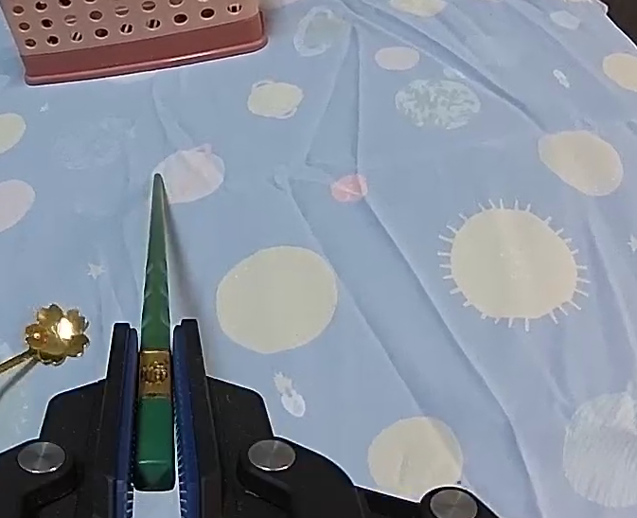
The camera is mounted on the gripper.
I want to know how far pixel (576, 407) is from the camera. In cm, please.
That's 20.8 centimetres.
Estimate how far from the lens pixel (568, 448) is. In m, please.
That's 0.197 metres.
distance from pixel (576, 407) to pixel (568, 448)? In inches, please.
I get 0.7 inches.
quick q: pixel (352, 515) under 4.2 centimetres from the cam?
No.
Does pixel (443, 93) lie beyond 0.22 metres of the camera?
Yes.
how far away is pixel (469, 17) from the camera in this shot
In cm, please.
That's 40.2 centimetres.
